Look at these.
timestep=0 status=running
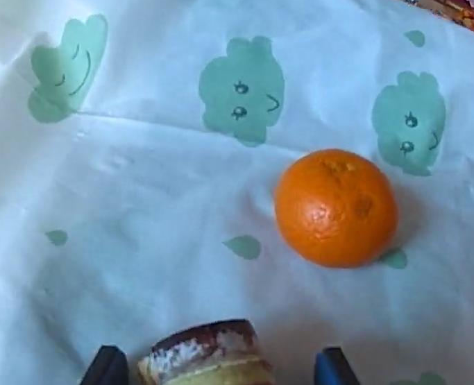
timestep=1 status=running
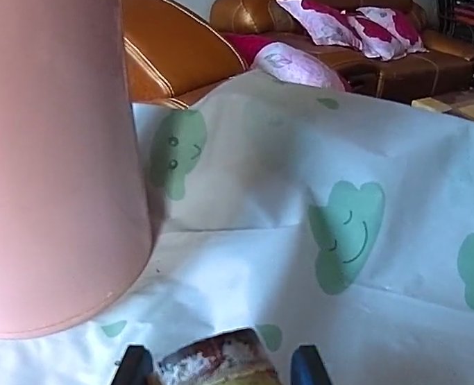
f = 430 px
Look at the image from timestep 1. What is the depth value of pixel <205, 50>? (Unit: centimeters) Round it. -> ~104 cm
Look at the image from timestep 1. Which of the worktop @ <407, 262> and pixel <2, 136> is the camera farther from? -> the worktop @ <407, 262>
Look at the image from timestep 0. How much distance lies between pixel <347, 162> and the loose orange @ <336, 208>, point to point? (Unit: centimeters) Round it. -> ~2 cm
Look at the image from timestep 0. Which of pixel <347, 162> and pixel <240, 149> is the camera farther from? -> pixel <240, 149>
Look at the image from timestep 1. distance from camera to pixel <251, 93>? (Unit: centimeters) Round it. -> ~25 cm
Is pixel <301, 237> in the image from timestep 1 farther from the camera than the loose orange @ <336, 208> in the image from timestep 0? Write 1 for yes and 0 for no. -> 1
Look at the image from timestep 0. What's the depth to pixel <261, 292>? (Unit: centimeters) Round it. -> ~15 cm
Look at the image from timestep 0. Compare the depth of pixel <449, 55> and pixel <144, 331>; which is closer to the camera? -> pixel <144, 331>
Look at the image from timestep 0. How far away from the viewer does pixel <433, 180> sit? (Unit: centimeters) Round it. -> ~21 cm
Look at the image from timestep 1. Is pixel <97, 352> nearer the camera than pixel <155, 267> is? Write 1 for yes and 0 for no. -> 1
